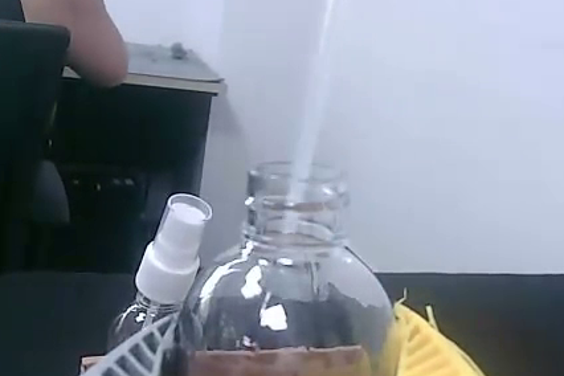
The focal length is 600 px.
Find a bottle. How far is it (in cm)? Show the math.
Location: (285, 323)
Edges: (178, 352), (384, 352)
Size in the image = 384 - 178 = 206 px
Physical size ~ 3.8 cm
Depth = focal length * physical size / size in the image = 600 * 3.8 / 206 = 11.1 cm
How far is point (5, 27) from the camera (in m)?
0.556
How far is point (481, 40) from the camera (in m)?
0.932
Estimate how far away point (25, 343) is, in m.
0.383
